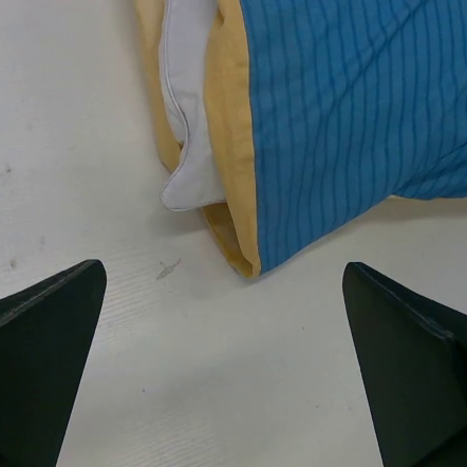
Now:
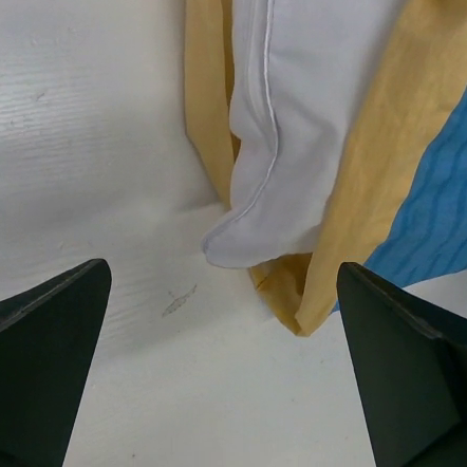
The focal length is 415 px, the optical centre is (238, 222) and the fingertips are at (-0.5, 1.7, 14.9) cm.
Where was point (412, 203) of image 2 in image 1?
[261, 128]
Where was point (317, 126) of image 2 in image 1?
[193, 98]
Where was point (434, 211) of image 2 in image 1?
[276, 130]
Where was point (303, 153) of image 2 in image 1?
[193, 117]
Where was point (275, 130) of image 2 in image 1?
[181, 114]
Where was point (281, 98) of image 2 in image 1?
[178, 94]
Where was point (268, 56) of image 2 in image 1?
[169, 78]
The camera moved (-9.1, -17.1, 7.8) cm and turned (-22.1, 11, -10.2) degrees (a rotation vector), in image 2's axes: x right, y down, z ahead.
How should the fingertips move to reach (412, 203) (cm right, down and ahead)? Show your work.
Match in image 1: (261, 128)
Lens distortion: small
Corrected for the turn = (261, 128) rotated by (22.1, -11, 10.2) degrees = (213, -68)
Parallax in y = -68 - 203 = -271 px
Pixels from centre = -68 - 222 = -290 px
Depth = (focal length · move down - pixels from centre · move ahead) / parallax = (415 · (-17.1) - (-290) · 7.8) / (-271) = (-7096.5 - (-2262)) / (-271) = -4834.5 / (-271) = 17.8 cm
Right of the camera = (x - centre x) · depth / focal length = (412 - 238) · 17.8 / 415 = 7.5 cm
Down from the camera = (y - centre y) · depth / focal length = (203 - 222) · 17.8 / 415 = -0.8 cm
Offset = (right, down, depth) - fingertips = (7.5, -0.8, 17.8) - (-0.5, 1.7, 14.9) = (8.0, -2.5, 2.9) cm
Would closing now pinch that exact spot? no
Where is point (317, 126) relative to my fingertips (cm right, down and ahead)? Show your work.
Match in image 1: (193, 98)
Lens distortion: small
Corrected for the turn = (193, 98) rotated by (22.1, -11, 10.2) degrees = (135, -138)
Parallax in y = -138 - 126 = -264 px
Pixels from centre = -138 - 222 = -360 px
Depth = (focal length · move down - pixels from centre · move ahead) / parallax = (415 · (-17.1) - (-360) · 7.8) / (-264) = (-7096.5 - (-2808)) / (-264) = -4288.5 / (-264) = 16.2 cm
Right of the camera = (x - centre x) · depth / focal length = (317 - 238) · 16.2 / 415 = 3.1 cm
Down from the camera = (y - centre y) · depth / focal length = (126 - 222) · 16.2 / 415 = -3.7 cm
Offset = (right, down, depth) - fingertips = (3.1, -3.7, 16.2) - (-0.5, 1.7, 14.9) = (3.6, -5.4, 1.3) cm
Would closing now pinch that exact spot? no
